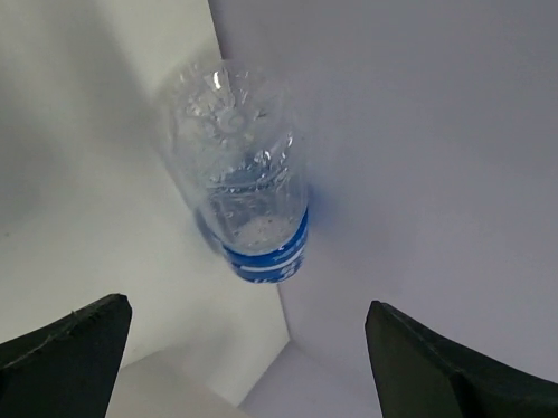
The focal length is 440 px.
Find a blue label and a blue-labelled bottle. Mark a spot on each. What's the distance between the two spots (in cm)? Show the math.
Blue label: pixel (270, 267), depth ≈ 27.6 cm
Blue-labelled bottle: pixel (235, 150), depth ≈ 26.7 cm
Offset across the image ≈ 7.5 cm
Depth offset = 27.6 - 26.7 = 0.9 cm
Total distance = √(offset across the image² + depth offset²) = √(7.5² + 0.9²) = 7.6 cm
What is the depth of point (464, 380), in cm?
7.8
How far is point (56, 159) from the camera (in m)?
0.170
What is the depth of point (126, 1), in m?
0.157
